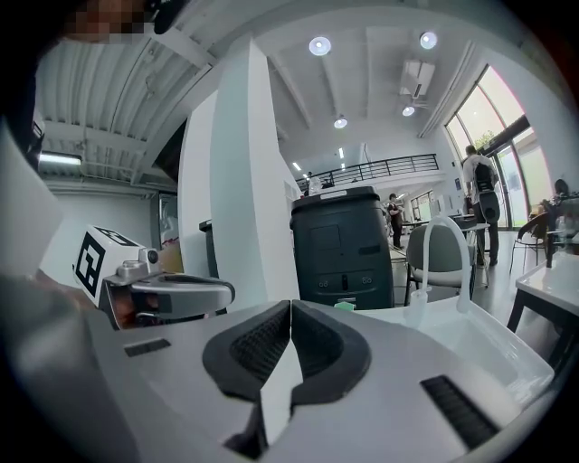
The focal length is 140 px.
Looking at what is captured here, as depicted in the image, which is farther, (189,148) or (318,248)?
(189,148)

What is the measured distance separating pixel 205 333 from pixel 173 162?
2.90 m

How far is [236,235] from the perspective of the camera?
0.41 metres

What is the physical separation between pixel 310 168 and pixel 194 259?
6367 mm

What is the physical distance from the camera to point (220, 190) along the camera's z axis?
1.433ft

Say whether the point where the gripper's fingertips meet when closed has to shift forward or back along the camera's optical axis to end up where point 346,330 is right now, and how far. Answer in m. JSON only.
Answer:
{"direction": "back", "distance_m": 0.048}

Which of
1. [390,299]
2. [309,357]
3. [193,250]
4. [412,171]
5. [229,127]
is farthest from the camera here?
[412,171]

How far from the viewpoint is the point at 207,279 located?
0.11 m

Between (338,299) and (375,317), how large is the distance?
28.2 cm

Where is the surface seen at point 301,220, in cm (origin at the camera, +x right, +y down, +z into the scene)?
(5.9, -6.5, 75.6)

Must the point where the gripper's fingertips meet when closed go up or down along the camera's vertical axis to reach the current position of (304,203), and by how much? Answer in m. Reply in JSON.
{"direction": "up", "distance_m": 0.196}

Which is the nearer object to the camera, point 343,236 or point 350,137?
point 343,236

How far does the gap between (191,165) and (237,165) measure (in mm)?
1062

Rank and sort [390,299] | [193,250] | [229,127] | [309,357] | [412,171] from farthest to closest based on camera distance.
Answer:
1. [412,171]
2. [193,250]
3. [390,299]
4. [229,127]
5. [309,357]

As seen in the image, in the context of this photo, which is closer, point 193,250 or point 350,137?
point 193,250

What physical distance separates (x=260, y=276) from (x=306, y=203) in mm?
439

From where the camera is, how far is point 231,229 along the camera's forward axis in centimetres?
41.7

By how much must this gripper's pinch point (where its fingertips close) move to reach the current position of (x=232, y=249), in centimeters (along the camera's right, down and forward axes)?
(-18.0, 0.2, 31.0)

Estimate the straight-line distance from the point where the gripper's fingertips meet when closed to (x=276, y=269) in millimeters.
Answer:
345

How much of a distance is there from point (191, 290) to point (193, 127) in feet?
5.72

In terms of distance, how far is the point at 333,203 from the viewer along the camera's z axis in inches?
27.05

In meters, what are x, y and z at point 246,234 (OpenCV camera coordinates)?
(-0.132, 0.008, 0.393)

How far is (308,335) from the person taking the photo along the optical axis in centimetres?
8.2

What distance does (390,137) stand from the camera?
4322 mm

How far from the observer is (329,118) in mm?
4311

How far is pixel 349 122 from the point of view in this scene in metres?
4.34

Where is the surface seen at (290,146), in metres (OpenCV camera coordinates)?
(-0.015, -3.835, 5.497)
